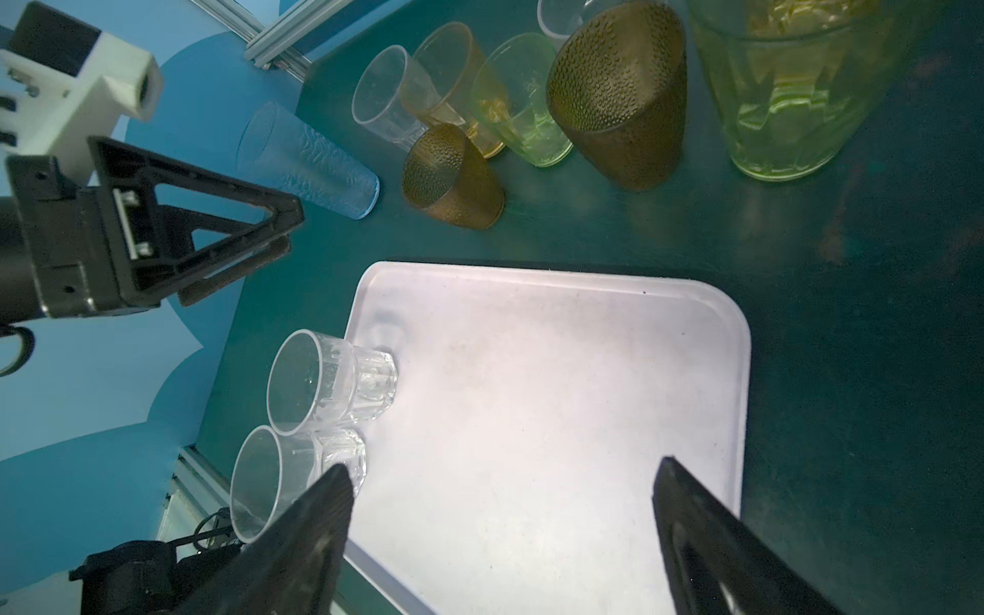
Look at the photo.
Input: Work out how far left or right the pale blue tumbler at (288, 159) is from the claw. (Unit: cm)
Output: 21 centimeters to the left
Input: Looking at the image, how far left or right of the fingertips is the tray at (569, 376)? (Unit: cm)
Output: 6 centimeters to the right
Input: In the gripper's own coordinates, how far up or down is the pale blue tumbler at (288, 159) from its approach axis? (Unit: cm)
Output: 3 centimeters up
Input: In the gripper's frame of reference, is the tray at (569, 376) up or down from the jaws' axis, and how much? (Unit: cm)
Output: 9 centimeters down
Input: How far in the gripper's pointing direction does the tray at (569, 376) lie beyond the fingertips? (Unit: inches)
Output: 6 inches
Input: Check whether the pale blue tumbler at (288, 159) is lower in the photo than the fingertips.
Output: no
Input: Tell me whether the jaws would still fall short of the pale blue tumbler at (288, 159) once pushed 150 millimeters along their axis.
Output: yes
